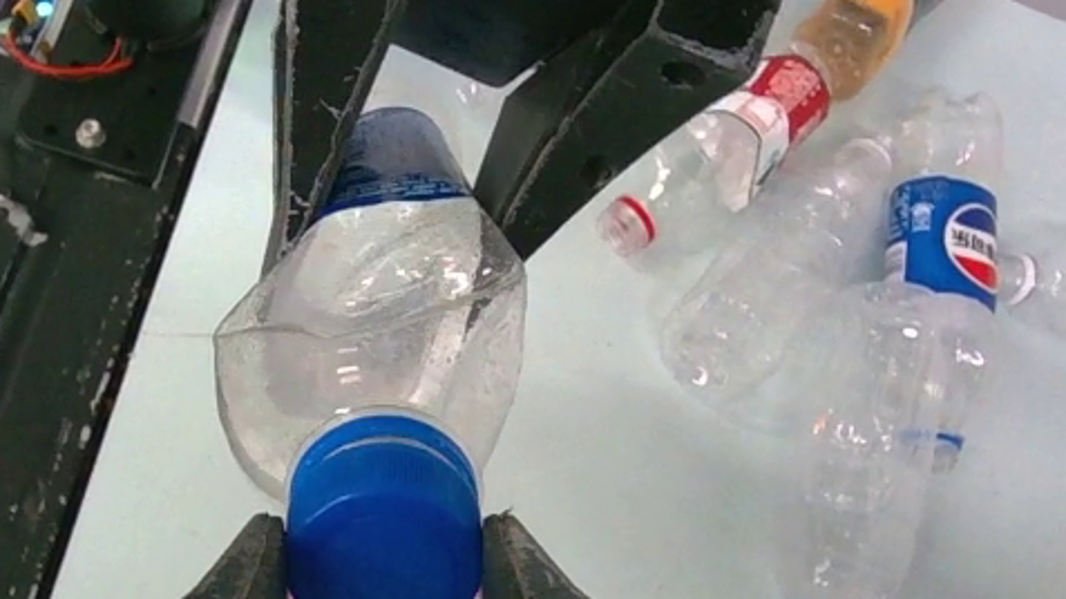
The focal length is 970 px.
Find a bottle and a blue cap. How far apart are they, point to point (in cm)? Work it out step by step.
Bottle: pixel (365, 340), depth ≈ 18.1 cm
Blue cap: pixel (385, 497), depth ≈ 13.4 cm
Offset in the image plane ≈ 2.6 cm
Depth offset = 18.1 - 13.4 = 4.7 cm
Total distance = √(offset in the image plane² + depth offset²) = √(2.6² + 4.7²) = 5.4 cm
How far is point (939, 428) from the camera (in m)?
0.513
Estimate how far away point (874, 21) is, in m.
0.559
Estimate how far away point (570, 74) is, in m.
0.193
